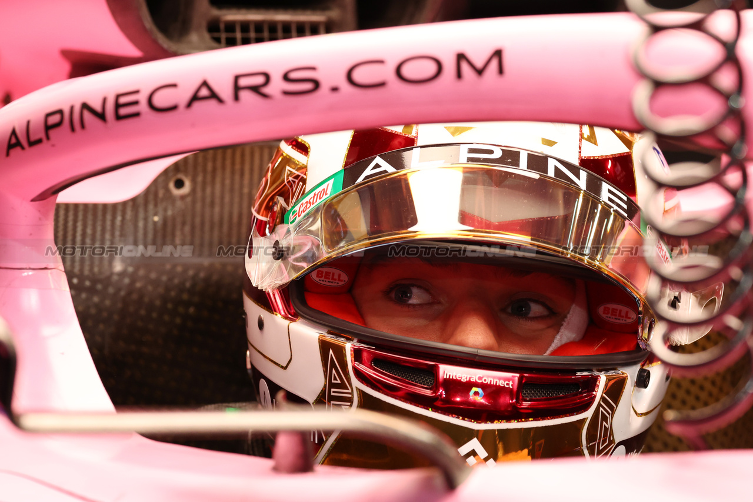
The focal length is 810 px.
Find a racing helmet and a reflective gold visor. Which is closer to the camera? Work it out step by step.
Racing helmet: pixel (457, 288), depth ≈ 58.1 cm
Reflective gold visor: pixel (451, 219), depth ≈ 50.7 cm
Depths: 50.7 < 58.1
Closer: reflective gold visor
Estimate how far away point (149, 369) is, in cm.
74.8
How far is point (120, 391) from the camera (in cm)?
74.6
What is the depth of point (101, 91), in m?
0.384
